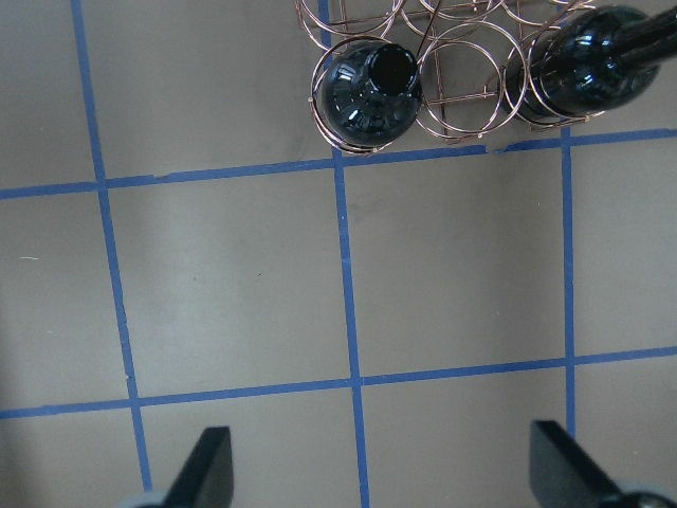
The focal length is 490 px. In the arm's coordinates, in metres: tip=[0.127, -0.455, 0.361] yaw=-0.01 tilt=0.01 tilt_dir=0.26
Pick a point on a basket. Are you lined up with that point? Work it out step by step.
Basket: pixel (456, 105)
Where the gripper would land: (350, 277)
Error right in the picture ≈ 0.111 m
Error up in the picture ≈ 0.177 m
Picture right, in the arm's axes = (cos(yaw), sin(yaw)) = (cos(-0.01), sin(-0.01)) = (1.000, -0.010)
Picture up, in the arm's axes = (-sin(yaw), cos(yaw)) = (0.010, 1.000)
Move = error right × picture right + error up × picture up = 0.111 × (1.000, -0.010) + 0.177 × (0.010, 1.000) = (0.113, 0.176) m
Target = tip + move = (0.127, -0.455) + (0.113, 0.176) = (0.240, -0.279) m
Length of the move = √(0.113² + 0.176²) = 0.209 m
Lined up (within 0.02 m)? 0.209 ≥ 0.02, so no
